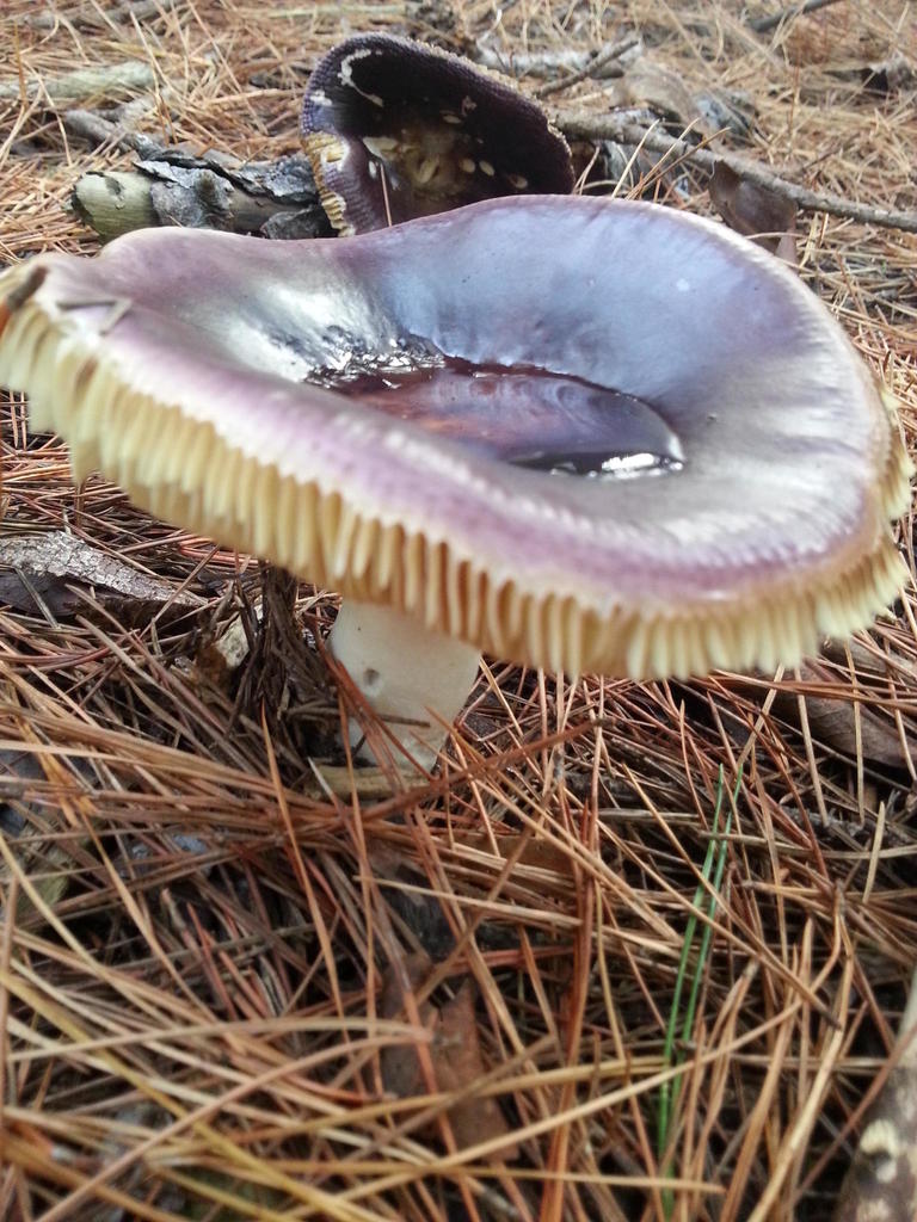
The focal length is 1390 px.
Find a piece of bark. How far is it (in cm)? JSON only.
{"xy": [204, 198], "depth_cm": 34.1}
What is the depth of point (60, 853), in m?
0.23
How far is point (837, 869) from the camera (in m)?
0.25
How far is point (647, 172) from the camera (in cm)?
40.0
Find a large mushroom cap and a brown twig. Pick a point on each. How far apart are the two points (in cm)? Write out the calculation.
Large mushroom cap: pixel (419, 135), depth ≈ 35.8 cm
Brown twig: pixel (590, 66), depth ≈ 44.3 cm
Difference in the image plane ≈ 7.3 cm
Depth difference = 44.3 − 35.8 = 8.5 cm
Straight-line distance = √(difference in the image plane² + depth difference²) = √(7.3² + 8.5²) = 11.2 cm
